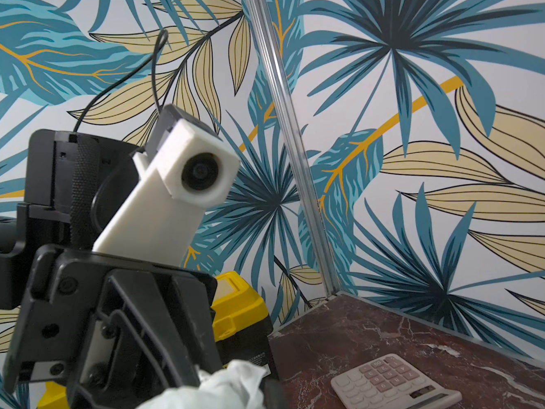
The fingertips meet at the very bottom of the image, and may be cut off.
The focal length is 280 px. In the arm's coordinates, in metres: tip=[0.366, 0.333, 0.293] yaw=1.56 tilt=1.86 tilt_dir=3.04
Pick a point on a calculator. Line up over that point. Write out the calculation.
Calculator: pixel (390, 395)
Going straight down, the gripper lands at: (249, 394)
Error right in the image ≈ 0.130 m
Error up in the image ≈ 0.255 m
Image right, in the arm's axes = (cos(yaw), sin(yaw)) = (cos(1.56), sin(1.56)) = (0.011, 1.000)
Image up, in the arm's axes = (-sin(yaw), cos(yaw)) = (-1.000, 0.011)
Move = error right × image right + error up × image up = 0.130 × (0.011, 1.000) + 0.255 × (-1.000, 0.011) = (-0.254, 0.133) m
Goal = tip + move = (0.366, 0.333) + (-0.254, 0.133) = (0.112, 0.466) m
Length of the move = √((-0.254)² + 0.133²) = 0.287 m
Lined up before moving (within 0.02 m)? 0.287 ≥ 0.02, so no
